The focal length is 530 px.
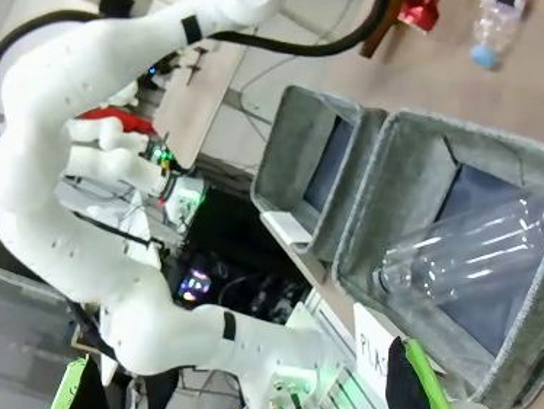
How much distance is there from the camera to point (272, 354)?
94.2cm

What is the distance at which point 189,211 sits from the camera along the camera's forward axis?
2110 millimetres

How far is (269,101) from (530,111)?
163.7cm

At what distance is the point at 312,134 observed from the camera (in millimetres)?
934

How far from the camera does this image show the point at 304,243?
2.559 ft

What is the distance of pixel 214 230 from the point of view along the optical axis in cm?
220.2

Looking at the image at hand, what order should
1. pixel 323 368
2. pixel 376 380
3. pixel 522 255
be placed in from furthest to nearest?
pixel 323 368 → pixel 376 380 → pixel 522 255

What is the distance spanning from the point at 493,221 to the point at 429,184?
107 mm

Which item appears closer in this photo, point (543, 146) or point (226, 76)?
point (543, 146)

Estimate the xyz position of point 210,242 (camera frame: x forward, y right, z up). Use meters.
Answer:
(2.244, -0.262, -0.160)

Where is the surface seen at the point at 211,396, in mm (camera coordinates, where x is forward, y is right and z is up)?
(2671, -311, -1016)

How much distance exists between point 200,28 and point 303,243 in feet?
1.118

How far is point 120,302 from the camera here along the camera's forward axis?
0.837 metres

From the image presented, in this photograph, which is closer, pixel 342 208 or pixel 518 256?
pixel 518 256

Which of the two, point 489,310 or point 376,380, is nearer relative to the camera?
point 489,310

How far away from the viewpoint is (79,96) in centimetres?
63.6

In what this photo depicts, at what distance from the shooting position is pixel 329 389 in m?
0.897

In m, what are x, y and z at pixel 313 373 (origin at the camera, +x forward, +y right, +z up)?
(0.937, 0.079, -0.308)

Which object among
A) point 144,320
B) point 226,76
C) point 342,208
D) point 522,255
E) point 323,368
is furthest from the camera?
point 226,76

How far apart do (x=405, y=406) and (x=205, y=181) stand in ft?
6.466

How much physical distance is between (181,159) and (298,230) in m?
1.249

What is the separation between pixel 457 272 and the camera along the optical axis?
56.6cm

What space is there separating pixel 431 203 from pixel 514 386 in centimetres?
27.4
